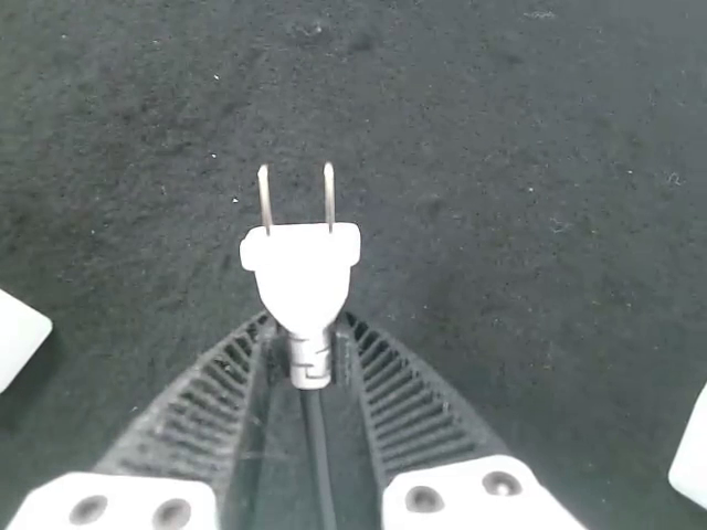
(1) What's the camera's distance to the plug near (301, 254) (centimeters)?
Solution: approximately 10.9cm
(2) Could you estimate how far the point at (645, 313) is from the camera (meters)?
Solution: approximately 0.193m
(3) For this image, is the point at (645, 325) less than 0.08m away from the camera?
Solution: no
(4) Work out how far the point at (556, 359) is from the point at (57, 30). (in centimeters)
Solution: approximately 25.9cm
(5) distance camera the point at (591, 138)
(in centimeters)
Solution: approximately 22.3cm
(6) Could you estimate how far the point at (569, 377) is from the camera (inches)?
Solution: approximately 7.2in
